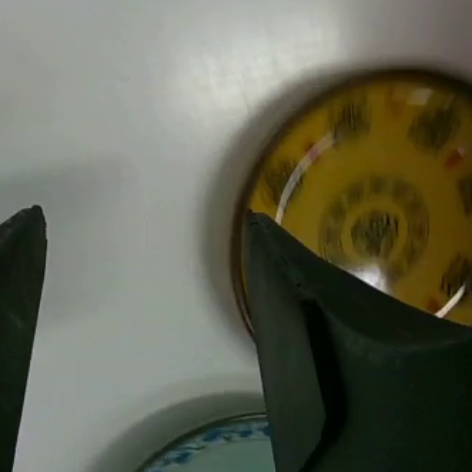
Q1. Please report the left/right offset of the teal plate @ (226, 459) from the gripper. Give it in cm. Use signs: + is right.
A1. 3.2

Q2. By how much should the gripper move forward to bring its tips level with the dark yellow-rimmed plate @ (402, 174)? Give it in cm.
A2. 7.7

Q3. Please report the left/right offset of the dark yellow-rimmed plate @ (402, 174) from the gripper. Give it in cm. Count right as positive.
A3. 11.4

